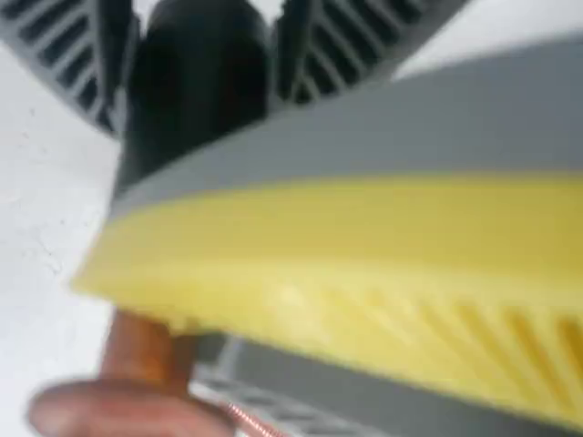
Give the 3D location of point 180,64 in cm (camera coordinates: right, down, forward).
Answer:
(-2.3, -3.0, 8.0)

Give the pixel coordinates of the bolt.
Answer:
(137,365)

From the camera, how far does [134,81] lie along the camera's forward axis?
3.27 inches

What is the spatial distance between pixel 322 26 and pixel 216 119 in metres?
0.025

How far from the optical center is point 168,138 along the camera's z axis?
0.075 metres

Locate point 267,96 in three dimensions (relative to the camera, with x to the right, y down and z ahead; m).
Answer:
(-0.007, -0.025, 0.085)

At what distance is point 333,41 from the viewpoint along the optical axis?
6.9 cm

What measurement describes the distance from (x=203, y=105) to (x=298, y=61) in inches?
0.77

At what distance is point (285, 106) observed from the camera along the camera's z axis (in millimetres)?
83

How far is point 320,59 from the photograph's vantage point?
7.2 centimetres

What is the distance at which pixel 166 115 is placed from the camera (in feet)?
0.251

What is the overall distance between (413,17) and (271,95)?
0.032 m

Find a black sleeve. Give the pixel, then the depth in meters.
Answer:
(195, 86), 0.078 meters

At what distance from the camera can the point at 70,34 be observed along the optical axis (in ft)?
0.234

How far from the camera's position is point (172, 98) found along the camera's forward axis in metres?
0.078
